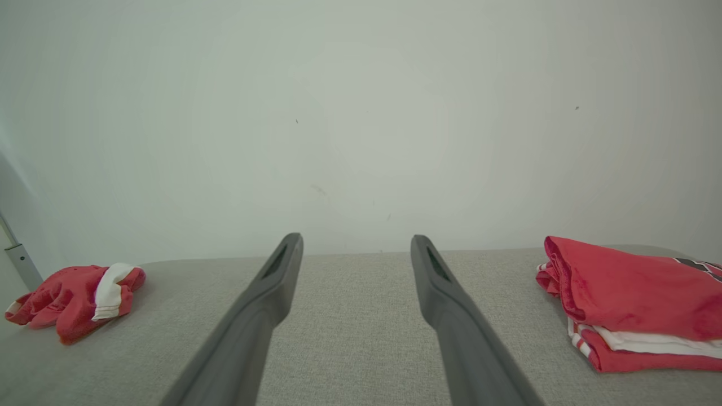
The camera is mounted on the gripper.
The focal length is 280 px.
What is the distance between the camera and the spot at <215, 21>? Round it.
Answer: The camera is 57cm from the spot at <215, 21>.
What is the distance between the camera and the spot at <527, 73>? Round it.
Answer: The camera is 49cm from the spot at <527, 73>.
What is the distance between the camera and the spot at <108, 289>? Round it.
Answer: The camera is 35cm from the spot at <108, 289>.
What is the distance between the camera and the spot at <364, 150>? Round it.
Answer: The camera is 60cm from the spot at <364, 150>.
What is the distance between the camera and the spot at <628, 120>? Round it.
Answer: The camera is 48cm from the spot at <628, 120>.
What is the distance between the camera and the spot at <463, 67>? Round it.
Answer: The camera is 51cm from the spot at <463, 67>.
